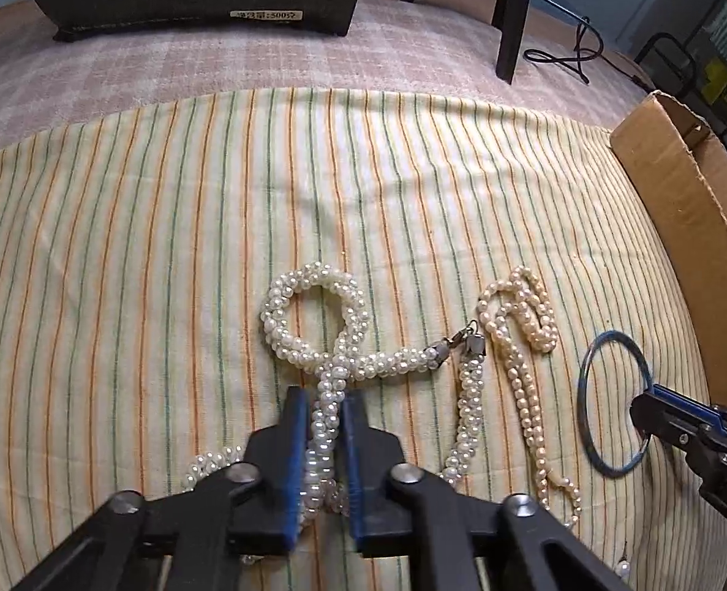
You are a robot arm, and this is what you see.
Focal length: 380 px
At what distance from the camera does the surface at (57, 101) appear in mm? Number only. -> 139
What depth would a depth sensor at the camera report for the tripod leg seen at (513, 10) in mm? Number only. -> 210
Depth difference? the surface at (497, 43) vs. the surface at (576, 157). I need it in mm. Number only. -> 58
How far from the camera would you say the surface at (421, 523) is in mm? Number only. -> 64
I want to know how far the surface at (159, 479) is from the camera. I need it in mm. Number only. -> 96
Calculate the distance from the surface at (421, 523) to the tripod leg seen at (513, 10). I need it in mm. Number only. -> 317
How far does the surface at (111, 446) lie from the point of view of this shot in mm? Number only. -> 95
